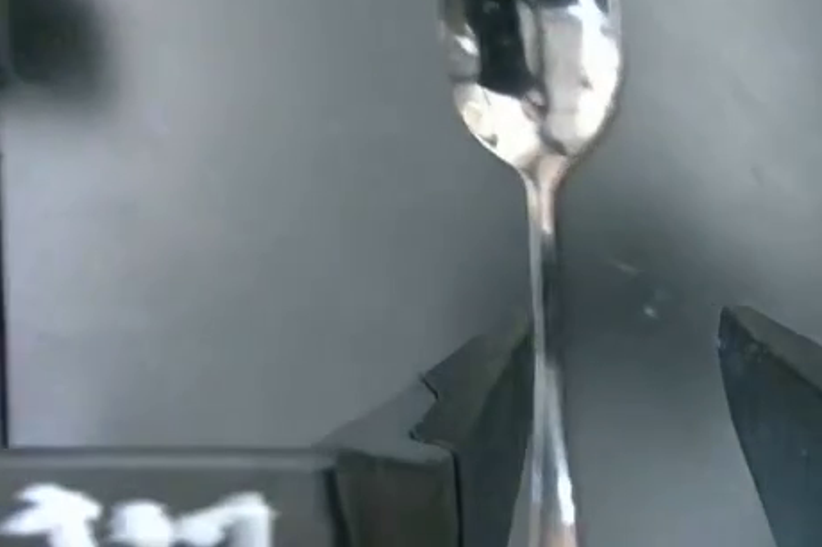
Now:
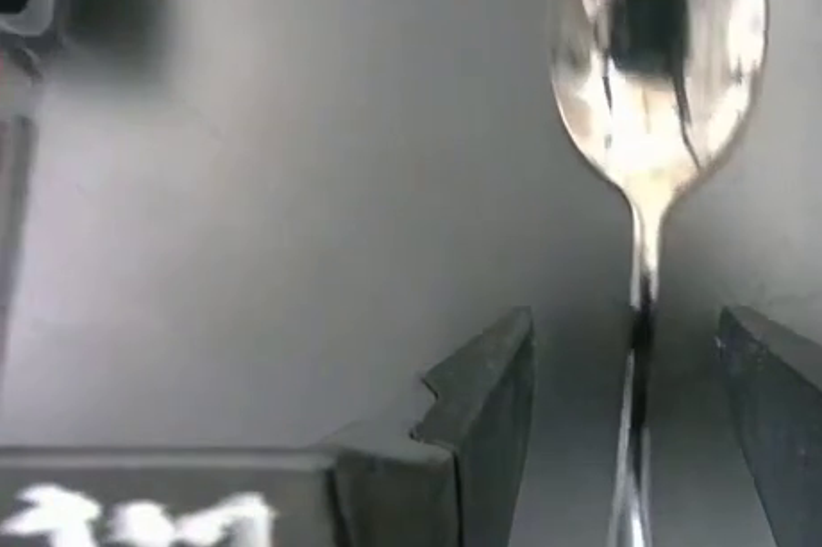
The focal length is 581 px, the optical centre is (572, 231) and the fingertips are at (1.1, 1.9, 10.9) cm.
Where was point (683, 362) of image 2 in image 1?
[587, 319]
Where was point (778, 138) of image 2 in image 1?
[648, 115]
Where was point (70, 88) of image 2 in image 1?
[24, 120]
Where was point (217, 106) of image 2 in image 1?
[159, 123]
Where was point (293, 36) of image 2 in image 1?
[219, 55]
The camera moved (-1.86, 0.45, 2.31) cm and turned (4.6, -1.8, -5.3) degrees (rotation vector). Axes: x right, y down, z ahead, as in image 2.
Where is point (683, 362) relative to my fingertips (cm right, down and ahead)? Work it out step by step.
In image 1: (587, 319)
Lens distortion: small
With the camera's turn undone = (587, 319) rotated by (-4.6, 1.8, 5.3) degrees = (595, 369)
Shift in x = 595 - 683 = -88 px
Pixels from centre = 595 - 572 = 23 px
Depth = (focal length · move right - pixels from centre · move ahead) / shift = (581 · (-1.86) - 23 · 2.31) / (-88) = (-1080.66 - 53.13) / (-88) = -1133.79 / (-88) = 12.9 cm
Right of the camera = (x - centre x) · depth / focal length = (683 - 572) · 12.9 / 581 = 2.5 cm
Down from the camera = (y - centre y) · depth / focal length = (362 - 231) · 12.9 / 581 = 2.9 cm
From the fingertips = (right, down, depth) - fingertips = (2.5, 2.9, 12.9) - (1.1, 1.9, 10.9) = (1.4, 1.0, 2.0) cm
Is that point where the fingertips would close? maybe
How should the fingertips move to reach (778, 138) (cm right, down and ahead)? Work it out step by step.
In image 1: (648, 115)
Lens distortion: small
With the camera's turn undone = (648, 115) rotated by (-4.6, 1.8, 5.3) degrees = (674, 171)
Shift in x = 674 - 778 = -104 px
Pixels from centre = 674 - 572 = 102 px
Depth = (focal length · move right - pixels from centre · move ahead) / shift = (581 · (-1.86) - 102 · 2.31) / (-104) = (-1080.66 - 235.62) / (-104) = -1316.28 / (-104) = 12.7 cm
Right of the camera = (x - centre x) · depth / focal length = (778 - 572) · 12.7 / 581 = 4.5 cm
Down from the camera = (y - centre y) · depth / focal length = (138 - 231) · 12.7 / 581 = -2.0 cm
From the fingertips = (right, down, depth) - fingertips = (4.5, -2.0, 12.7) - (1.1, 1.9, 10.9) = (3.4, -3.9, 1.8) cm
Is that point where the fingertips would close? no
